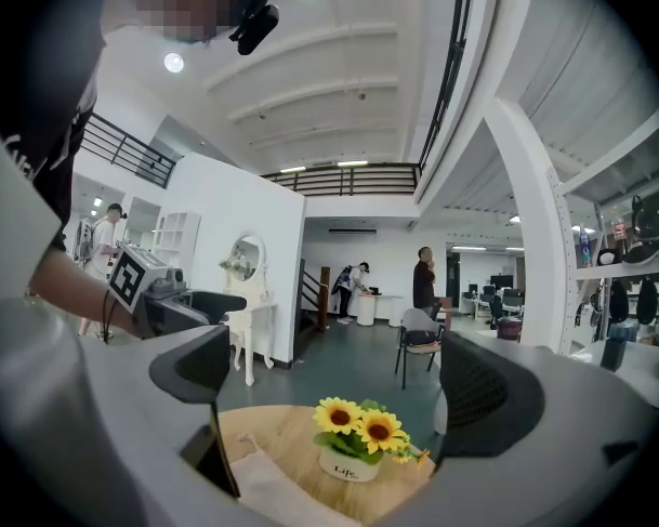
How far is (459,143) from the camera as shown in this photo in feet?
3.752

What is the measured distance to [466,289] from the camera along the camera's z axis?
490.0 cm

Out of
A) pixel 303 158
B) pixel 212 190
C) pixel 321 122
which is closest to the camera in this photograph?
pixel 212 190

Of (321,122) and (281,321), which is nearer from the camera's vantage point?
(281,321)

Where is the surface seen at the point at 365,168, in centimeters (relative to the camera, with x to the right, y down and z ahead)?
(81.6, -215.4, 334.4)

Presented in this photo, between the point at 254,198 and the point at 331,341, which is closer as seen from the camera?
the point at 254,198

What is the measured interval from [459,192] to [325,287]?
9.761ft

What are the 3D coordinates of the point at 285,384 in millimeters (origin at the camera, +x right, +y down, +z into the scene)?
(-438, 1217, 1424)

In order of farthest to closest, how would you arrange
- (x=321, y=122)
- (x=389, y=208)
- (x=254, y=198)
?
(x=321, y=122) > (x=389, y=208) > (x=254, y=198)

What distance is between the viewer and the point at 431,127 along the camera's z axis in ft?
6.537

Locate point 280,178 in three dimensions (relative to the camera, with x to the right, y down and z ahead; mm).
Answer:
(-1292, -2252, 3924)

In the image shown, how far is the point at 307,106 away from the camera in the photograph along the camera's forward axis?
3720 mm

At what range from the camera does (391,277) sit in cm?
402.4

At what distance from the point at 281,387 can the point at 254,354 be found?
65.4 cm

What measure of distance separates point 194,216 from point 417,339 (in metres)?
3.539

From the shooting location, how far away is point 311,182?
364.7 cm

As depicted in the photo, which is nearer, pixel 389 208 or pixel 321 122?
pixel 389 208

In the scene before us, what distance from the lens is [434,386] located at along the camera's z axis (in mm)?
1374

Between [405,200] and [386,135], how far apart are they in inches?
139.10

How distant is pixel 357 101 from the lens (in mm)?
3426

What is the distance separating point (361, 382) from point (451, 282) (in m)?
5.947

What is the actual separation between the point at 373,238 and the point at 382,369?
315.0 cm

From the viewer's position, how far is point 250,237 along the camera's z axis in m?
1.944
